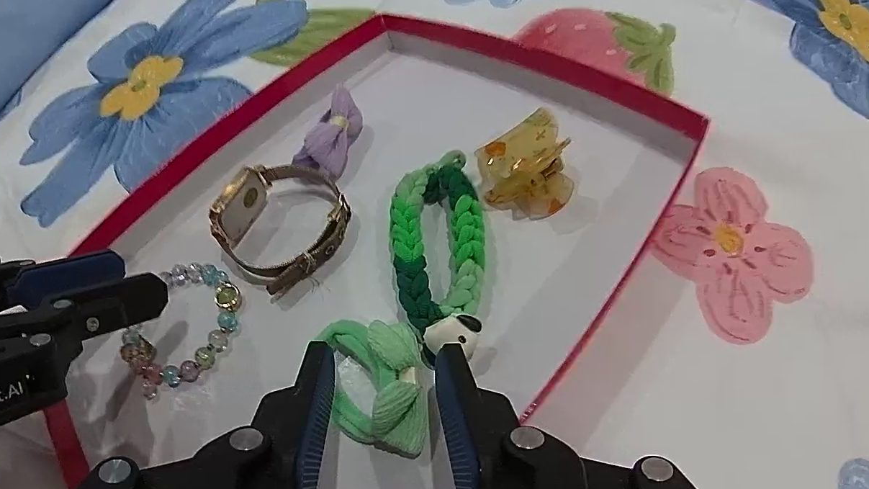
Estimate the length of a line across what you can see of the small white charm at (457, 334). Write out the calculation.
Actual size ≈ 1.8 cm
Edges: (425, 330), (478, 338)
Size in the image = √((478 − 425)² + (338 − 330)²) = 54 px
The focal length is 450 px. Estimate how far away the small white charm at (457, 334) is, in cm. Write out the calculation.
Depth = focal length × actual size / size in the image = 450 × 1.8 / 54 = 15.0 cm
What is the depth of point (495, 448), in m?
0.078
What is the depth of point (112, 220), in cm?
21.1
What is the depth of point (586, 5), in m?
0.235
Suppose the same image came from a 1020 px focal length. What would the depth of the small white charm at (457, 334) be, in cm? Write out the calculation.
Depth = focal length × actual size / size in the image = 1020 × 1.8 / 54 = 34.0 cm
